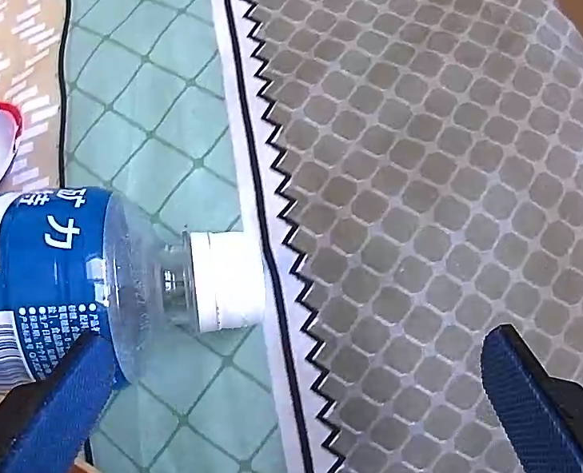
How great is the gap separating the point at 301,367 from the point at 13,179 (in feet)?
0.503

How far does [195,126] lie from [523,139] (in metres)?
0.121

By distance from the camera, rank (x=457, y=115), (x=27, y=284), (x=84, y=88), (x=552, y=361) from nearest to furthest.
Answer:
(x=27, y=284), (x=552, y=361), (x=457, y=115), (x=84, y=88)

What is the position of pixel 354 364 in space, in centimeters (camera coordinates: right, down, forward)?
(2.0, 4.1, 15.3)

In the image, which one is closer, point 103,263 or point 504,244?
point 103,263

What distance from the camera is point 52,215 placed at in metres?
0.125

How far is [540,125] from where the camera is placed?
0.503 ft

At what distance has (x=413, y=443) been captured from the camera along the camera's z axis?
143 millimetres

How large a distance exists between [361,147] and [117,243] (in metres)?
0.088

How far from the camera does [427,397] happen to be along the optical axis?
0.146 metres

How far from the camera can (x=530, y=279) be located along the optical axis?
14.6 centimetres

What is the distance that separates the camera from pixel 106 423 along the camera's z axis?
16.6 centimetres

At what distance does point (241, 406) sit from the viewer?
158 millimetres

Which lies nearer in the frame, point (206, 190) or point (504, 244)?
point (504, 244)

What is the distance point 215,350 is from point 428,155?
0.098m

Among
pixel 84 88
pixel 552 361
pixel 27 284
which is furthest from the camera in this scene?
pixel 84 88

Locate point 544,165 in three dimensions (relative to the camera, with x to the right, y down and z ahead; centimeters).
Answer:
(8.6, -2.3, 15.0)

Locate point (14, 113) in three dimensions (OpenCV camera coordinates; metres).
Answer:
(-0.121, -0.052, 0.185)

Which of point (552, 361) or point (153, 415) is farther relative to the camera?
point (153, 415)

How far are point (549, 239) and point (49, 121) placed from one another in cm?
20.9

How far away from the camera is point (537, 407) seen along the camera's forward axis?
84 mm

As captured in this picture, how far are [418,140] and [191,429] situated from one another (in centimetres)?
12.7

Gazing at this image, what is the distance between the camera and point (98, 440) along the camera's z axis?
0.165 m
